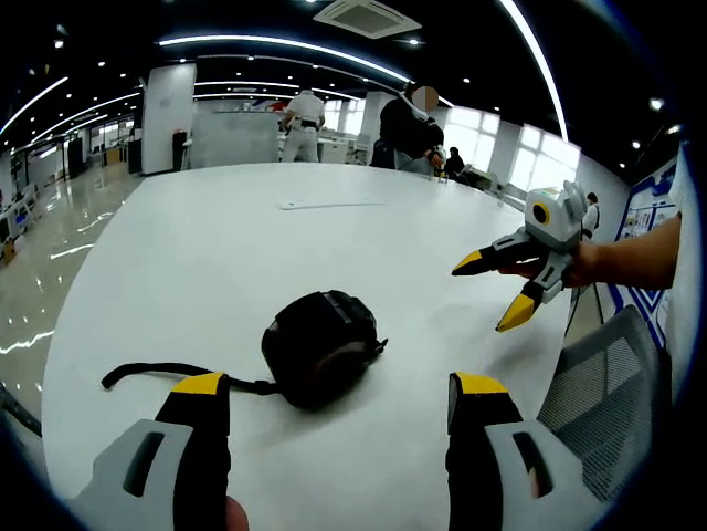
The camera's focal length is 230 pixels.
Of the pair the spot at 317,454 and the spot at 210,187, the one farther out is the spot at 210,187.
Seen from the camera, the spot at 475,236 lies at a depth of 61.1cm.
The distance between the lens and the spot at 378,252 is 40.8cm.
From the viewpoint of this photo, the spot at 442,122 is 505.6cm away.
